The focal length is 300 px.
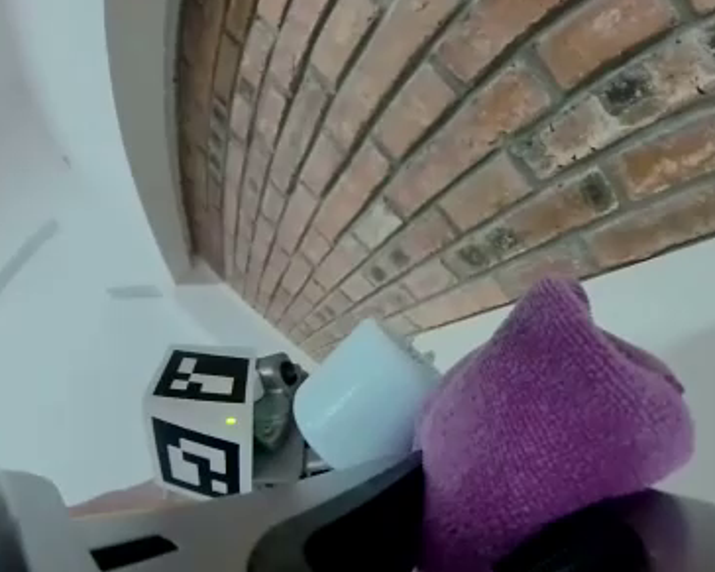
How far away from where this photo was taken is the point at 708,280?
132 mm

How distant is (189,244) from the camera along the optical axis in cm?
116.0

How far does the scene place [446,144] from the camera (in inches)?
11.56

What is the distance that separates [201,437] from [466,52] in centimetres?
34.1

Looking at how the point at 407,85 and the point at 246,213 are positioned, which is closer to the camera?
the point at 407,85

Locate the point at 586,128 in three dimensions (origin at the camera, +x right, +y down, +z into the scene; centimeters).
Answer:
(18.3, -14.3, 18.7)

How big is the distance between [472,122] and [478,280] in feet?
0.703

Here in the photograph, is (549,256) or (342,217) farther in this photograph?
(342,217)

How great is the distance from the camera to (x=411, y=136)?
317 millimetres

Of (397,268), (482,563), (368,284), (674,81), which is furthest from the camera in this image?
(368,284)

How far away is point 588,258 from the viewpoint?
255mm

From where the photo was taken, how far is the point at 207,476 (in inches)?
5.80

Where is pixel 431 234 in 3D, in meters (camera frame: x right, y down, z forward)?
(0.098, -0.071, 0.396)

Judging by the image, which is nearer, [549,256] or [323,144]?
[549,256]

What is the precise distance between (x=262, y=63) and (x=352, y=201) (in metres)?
0.240

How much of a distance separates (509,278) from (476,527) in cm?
34.3

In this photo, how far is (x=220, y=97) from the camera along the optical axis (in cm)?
49.3

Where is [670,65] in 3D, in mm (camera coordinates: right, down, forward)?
(208, -175, 110)

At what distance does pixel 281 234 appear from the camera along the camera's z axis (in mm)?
679

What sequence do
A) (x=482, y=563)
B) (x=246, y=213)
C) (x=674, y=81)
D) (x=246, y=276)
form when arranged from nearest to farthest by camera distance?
(x=482, y=563) → (x=674, y=81) → (x=246, y=213) → (x=246, y=276)

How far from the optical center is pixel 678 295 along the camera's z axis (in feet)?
0.502

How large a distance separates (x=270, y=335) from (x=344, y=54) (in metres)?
1.166

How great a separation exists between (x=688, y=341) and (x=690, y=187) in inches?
5.42
